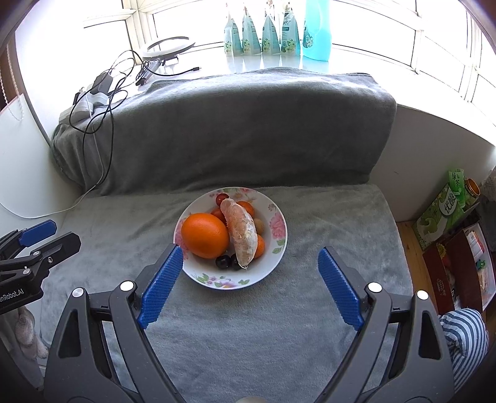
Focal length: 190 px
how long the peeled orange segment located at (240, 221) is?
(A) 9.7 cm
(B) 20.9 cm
A
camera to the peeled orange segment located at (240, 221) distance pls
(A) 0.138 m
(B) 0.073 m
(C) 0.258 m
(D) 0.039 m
C
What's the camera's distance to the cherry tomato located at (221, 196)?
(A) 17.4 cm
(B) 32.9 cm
B
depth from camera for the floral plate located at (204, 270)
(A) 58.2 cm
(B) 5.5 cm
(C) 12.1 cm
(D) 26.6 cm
D
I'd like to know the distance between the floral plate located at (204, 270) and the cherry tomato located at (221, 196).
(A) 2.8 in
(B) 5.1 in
B
